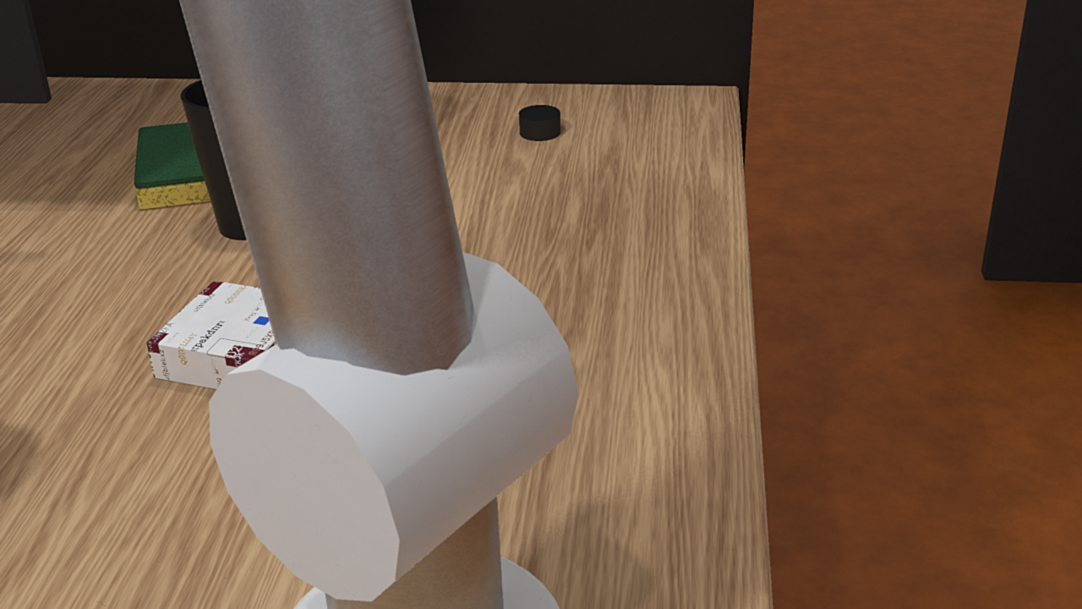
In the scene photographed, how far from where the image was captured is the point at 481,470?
47.9 centimetres

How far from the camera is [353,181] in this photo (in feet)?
1.416

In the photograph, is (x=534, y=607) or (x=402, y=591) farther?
(x=534, y=607)

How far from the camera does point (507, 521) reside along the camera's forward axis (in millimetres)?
690

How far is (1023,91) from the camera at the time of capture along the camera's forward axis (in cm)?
223.4

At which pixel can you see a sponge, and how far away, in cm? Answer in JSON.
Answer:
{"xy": [167, 167], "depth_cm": 103.0}

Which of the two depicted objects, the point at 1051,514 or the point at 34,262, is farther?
the point at 1051,514

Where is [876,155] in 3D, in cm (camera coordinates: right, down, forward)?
(75.8, -33.7, 292.3)

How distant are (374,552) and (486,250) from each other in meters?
0.505

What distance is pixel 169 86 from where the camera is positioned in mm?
1253

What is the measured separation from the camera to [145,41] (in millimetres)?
1254

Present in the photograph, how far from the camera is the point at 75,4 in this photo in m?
1.242

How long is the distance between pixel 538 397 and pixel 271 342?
0.340m

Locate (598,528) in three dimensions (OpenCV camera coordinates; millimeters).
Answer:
(30, 118, 684)

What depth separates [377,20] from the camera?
1.383 feet

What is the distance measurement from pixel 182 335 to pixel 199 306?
0.035 m

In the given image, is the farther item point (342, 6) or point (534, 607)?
point (534, 607)

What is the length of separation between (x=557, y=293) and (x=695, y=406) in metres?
0.159
